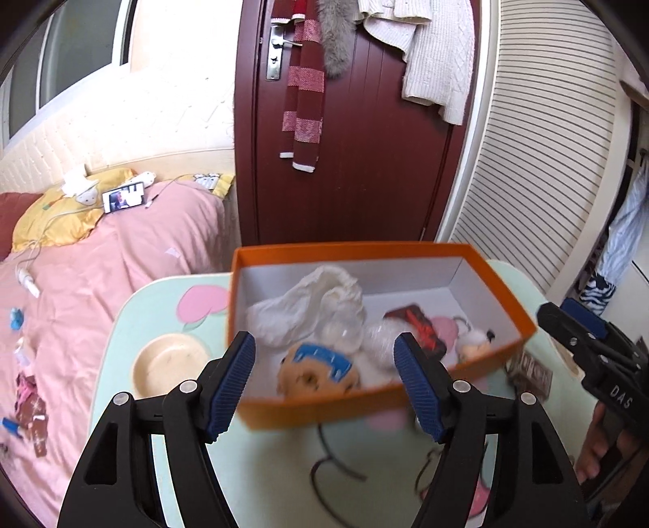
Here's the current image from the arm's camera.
Estimate the camera's range to point (337,318). Round it. Tell me briefly.
Maybe 20 cm.
Distance of point (403,261) from the lens? Round it. Answer in a sentence.
The depth is 23 cm.
Which is closer to where the photo was taken from, point (280,377) or point (296,337)? Tell me briefly.
Should be point (280,377).
